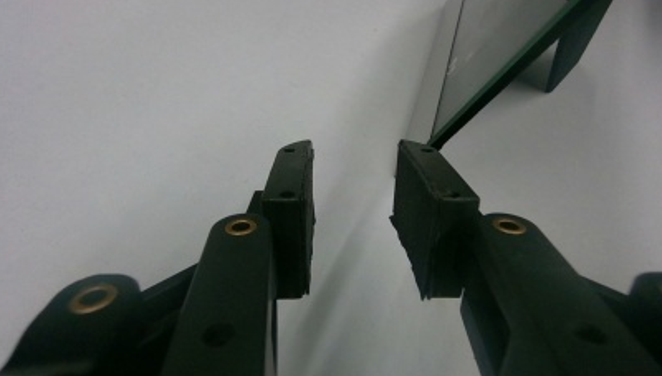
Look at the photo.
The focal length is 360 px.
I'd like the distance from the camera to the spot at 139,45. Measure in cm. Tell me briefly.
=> Close to 19 centimeters.
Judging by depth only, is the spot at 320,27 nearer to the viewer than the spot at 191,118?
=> nope
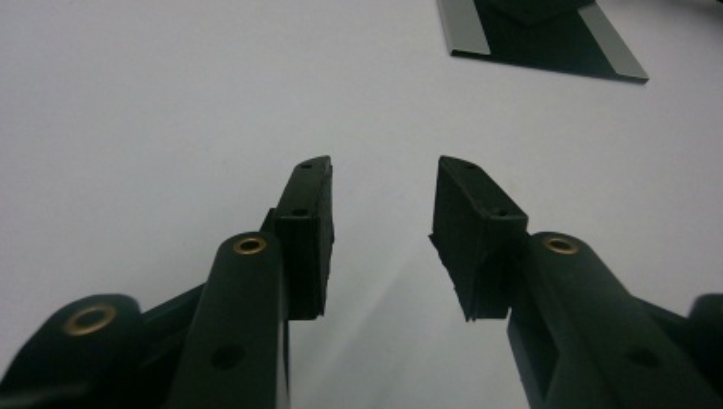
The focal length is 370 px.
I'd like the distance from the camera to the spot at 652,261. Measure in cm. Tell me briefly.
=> Close to 19 centimeters.
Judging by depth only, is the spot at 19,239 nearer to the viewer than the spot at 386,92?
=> yep
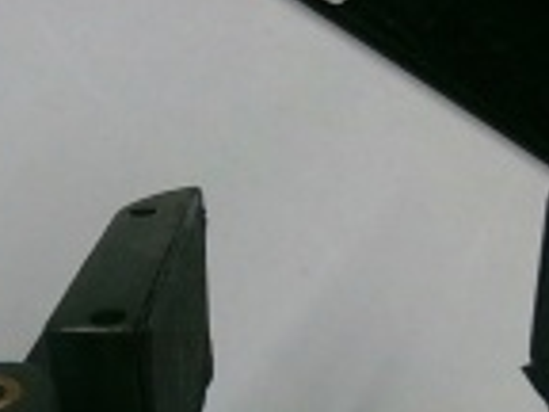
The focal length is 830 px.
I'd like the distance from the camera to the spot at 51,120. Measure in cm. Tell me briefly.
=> Close to 19 centimeters.
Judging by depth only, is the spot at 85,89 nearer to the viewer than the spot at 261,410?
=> nope
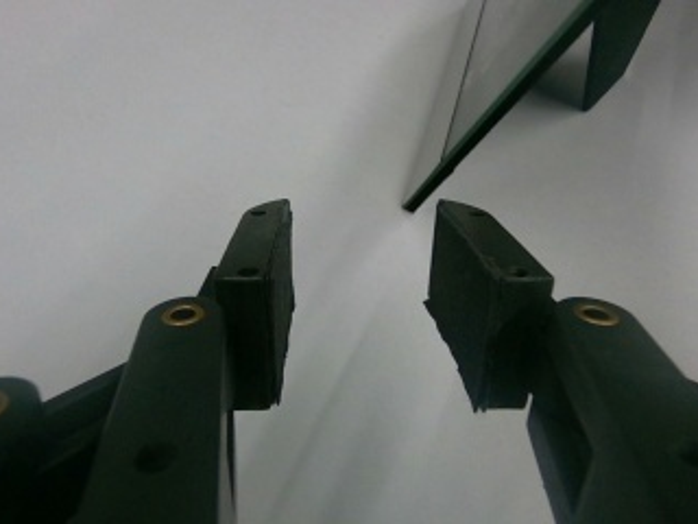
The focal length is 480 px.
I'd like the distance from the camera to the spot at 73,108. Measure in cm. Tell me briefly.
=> Close to 19 centimeters.
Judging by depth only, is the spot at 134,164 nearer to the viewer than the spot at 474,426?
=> nope
